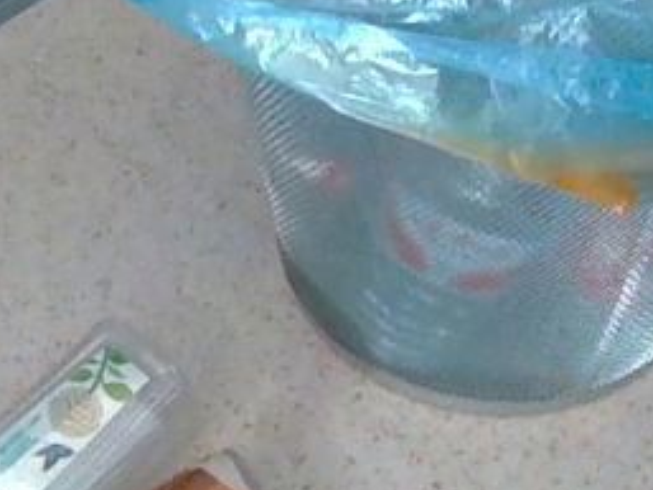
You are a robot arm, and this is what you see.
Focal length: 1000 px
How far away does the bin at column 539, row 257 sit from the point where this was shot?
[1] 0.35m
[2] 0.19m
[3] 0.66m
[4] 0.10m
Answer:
1
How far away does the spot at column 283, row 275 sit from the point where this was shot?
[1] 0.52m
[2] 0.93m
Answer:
1
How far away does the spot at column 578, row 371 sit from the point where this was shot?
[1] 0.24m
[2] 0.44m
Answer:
2
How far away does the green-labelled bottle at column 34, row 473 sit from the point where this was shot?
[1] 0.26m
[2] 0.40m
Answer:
2
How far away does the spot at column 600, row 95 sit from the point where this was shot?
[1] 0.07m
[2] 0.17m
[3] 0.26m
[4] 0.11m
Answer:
3
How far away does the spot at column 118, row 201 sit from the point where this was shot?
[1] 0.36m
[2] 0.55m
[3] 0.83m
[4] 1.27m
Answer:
2
